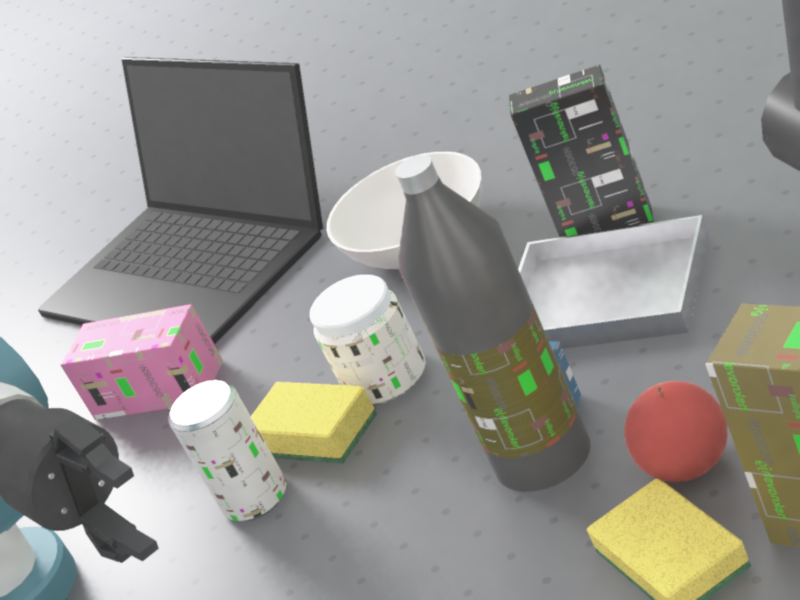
* **distance camera to the jar at (367, 337):** 159 centimeters.
* **the sponge at (668, 545) camera range:** 131 centimeters.
* **Euclidean distance the jar at (367, 337) to the sponge at (668, 545):** 40 centimeters.
* **depth to the point at (169, 226):** 207 centimeters.
* **depth of the point at (494, 466):** 147 centimeters.
